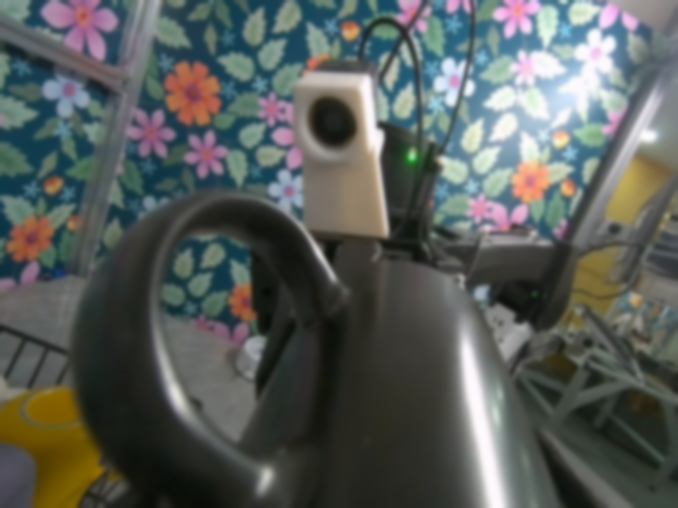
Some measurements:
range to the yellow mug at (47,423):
27 cm
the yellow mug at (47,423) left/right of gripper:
Left
